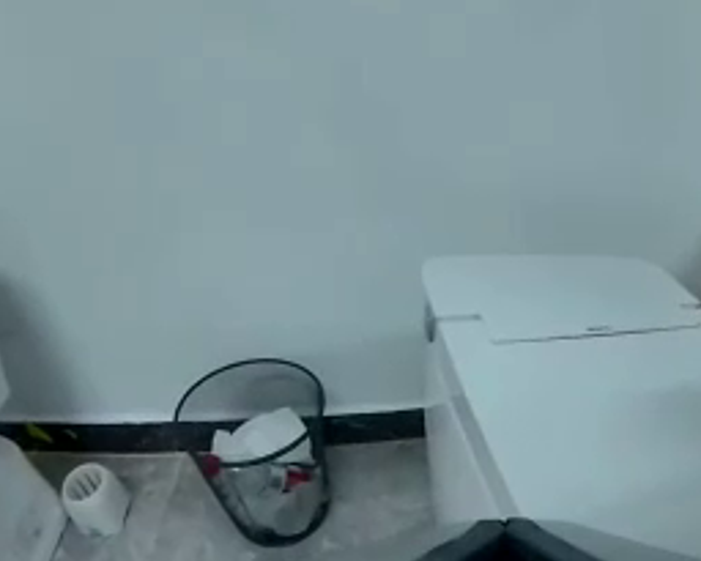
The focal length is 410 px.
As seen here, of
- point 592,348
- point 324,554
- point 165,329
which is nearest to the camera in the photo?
point 592,348

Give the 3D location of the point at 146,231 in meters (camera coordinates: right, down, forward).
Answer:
(-0.330, -0.080, 0.690)

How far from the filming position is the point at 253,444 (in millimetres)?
761

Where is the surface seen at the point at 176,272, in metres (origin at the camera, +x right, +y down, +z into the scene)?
(-0.292, -0.016, 0.724)

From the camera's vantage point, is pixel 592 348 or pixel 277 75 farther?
pixel 277 75

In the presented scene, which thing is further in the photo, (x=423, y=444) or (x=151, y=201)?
(x=423, y=444)

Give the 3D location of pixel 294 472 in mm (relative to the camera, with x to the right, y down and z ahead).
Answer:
(-108, 317, 683)

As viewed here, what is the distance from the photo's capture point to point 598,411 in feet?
0.973

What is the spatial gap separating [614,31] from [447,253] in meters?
0.455

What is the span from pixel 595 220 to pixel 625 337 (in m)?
0.350

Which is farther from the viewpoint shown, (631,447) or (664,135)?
(664,135)

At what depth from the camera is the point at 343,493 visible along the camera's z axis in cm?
78.5

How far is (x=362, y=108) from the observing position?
59.5 centimetres

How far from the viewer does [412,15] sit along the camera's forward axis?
53.1 centimetres

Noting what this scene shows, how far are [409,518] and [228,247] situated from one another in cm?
57.9

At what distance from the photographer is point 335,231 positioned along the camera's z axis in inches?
26.94

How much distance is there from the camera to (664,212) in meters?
0.631

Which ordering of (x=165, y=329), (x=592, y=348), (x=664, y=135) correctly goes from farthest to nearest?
(x=165, y=329) → (x=664, y=135) → (x=592, y=348)

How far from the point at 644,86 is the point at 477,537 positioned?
2.412 ft

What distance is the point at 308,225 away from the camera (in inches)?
26.87

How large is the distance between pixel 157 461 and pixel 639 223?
1.121 meters

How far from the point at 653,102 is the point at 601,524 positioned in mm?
670

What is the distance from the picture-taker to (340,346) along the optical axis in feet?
2.579
